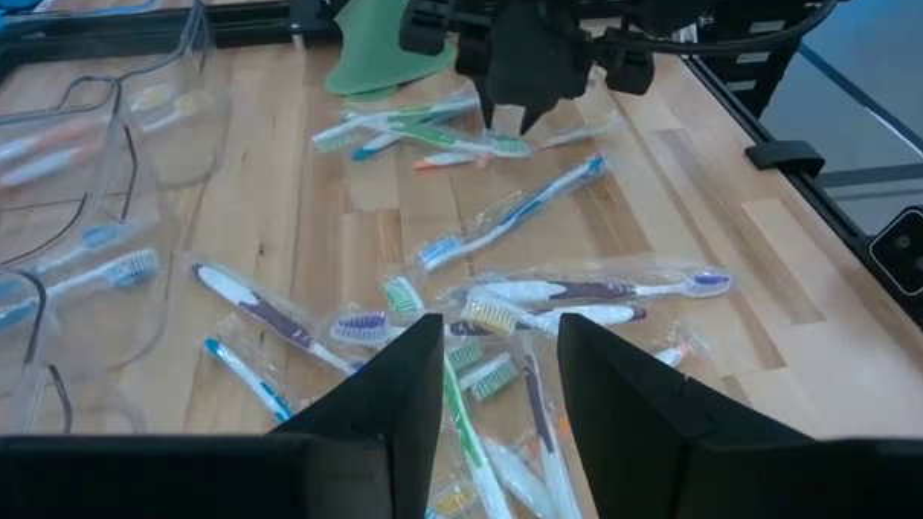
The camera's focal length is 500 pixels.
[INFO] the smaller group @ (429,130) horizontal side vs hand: left
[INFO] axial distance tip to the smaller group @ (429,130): 0.360 meters
